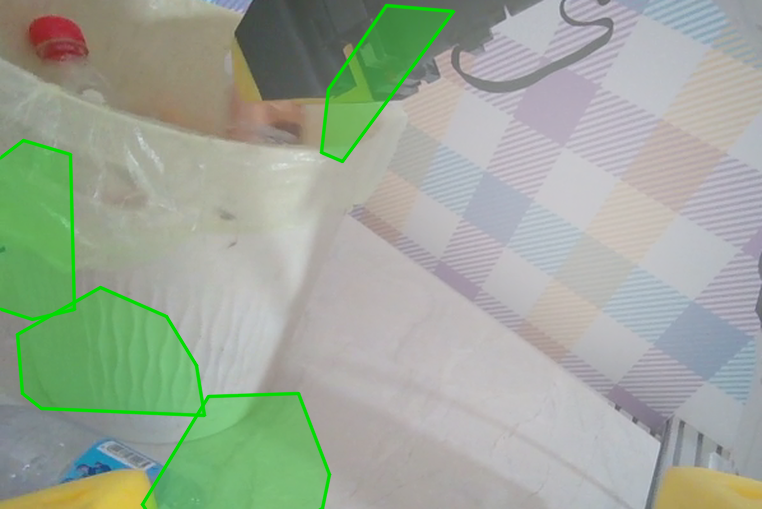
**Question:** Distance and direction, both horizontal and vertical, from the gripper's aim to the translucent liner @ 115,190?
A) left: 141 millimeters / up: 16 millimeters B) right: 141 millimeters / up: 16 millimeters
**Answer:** A

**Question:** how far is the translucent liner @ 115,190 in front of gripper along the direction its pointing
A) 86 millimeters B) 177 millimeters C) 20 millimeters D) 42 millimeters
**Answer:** B

